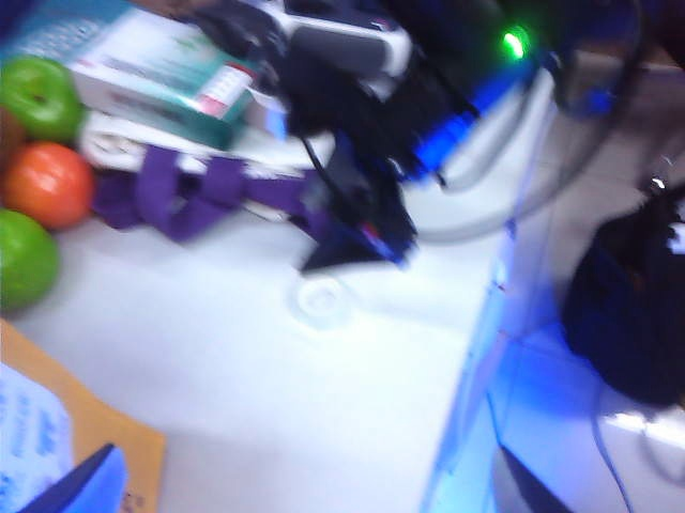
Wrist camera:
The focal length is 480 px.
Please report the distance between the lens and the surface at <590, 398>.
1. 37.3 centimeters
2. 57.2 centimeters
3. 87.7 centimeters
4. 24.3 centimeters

3

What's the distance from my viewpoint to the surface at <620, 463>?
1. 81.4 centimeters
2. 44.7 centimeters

1

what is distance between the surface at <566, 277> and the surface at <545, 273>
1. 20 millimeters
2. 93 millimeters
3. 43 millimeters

3

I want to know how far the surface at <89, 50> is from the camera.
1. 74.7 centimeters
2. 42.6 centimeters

2

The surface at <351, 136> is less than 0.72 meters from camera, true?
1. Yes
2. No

1

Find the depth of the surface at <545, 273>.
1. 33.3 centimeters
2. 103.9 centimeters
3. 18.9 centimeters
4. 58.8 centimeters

2

